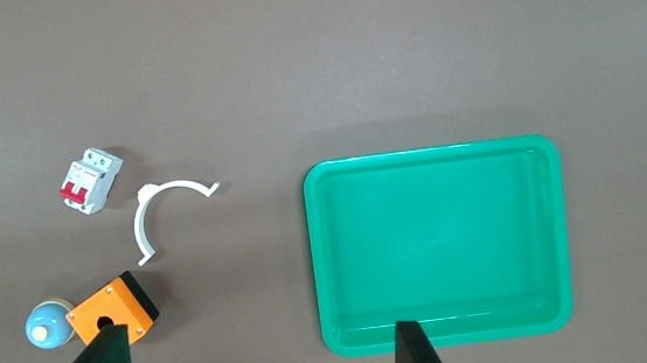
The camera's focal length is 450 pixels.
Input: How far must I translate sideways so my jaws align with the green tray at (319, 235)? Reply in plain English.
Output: 50 mm to the right or so.
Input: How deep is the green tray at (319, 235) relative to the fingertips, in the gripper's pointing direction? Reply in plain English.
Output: It's 423 mm.
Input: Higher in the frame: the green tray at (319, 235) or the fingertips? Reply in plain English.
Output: In the frame, the green tray at (319, 235) appears higher than the fingertips.
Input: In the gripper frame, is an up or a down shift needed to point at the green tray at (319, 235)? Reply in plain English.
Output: The gripper should go down.
